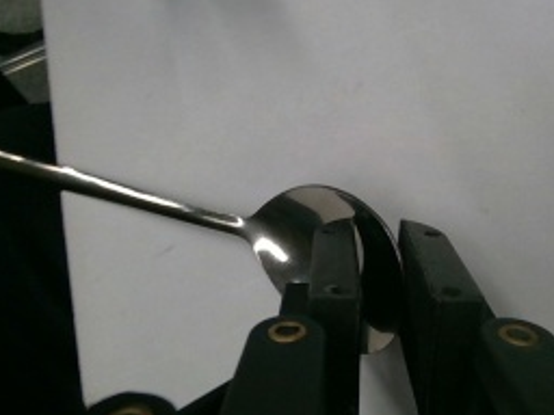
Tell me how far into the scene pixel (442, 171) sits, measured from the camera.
The distance from the camera to pixel (442, 171) is 122 mm.
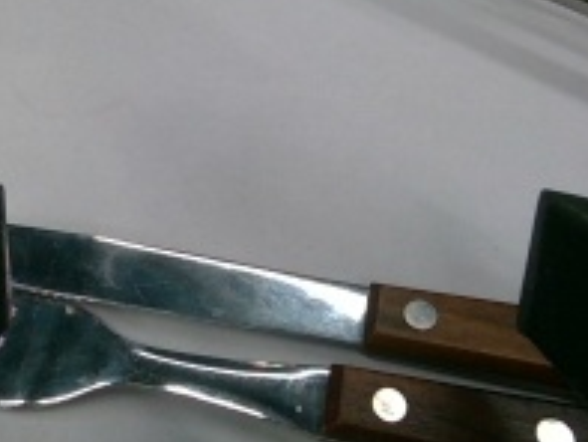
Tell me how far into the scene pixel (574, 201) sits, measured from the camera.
The distance from the camera to pixel (574, 201) is 87 mm.
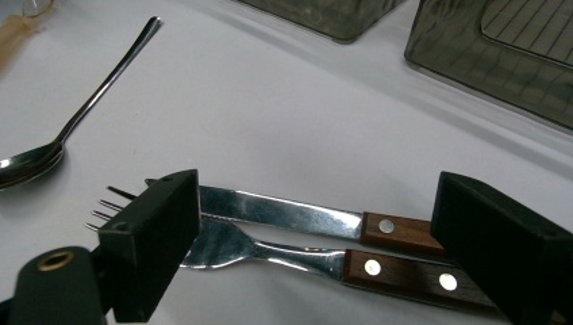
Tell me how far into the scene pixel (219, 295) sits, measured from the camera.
The distance from the camera to pixel (219, 295) is 117 mm.
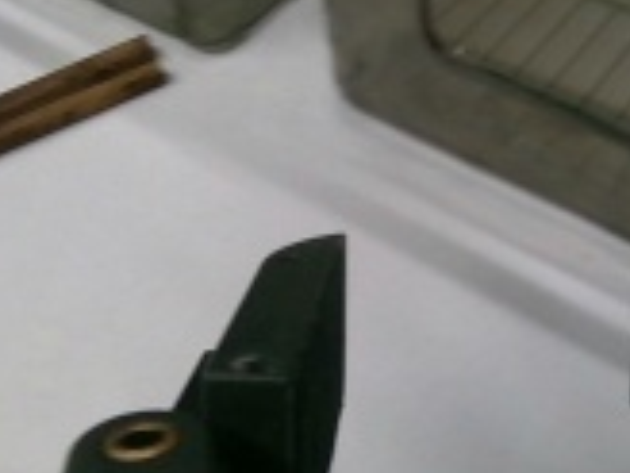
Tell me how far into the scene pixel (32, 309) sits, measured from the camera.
The distance from the camera to pixel (32, 309) is 201 mm.
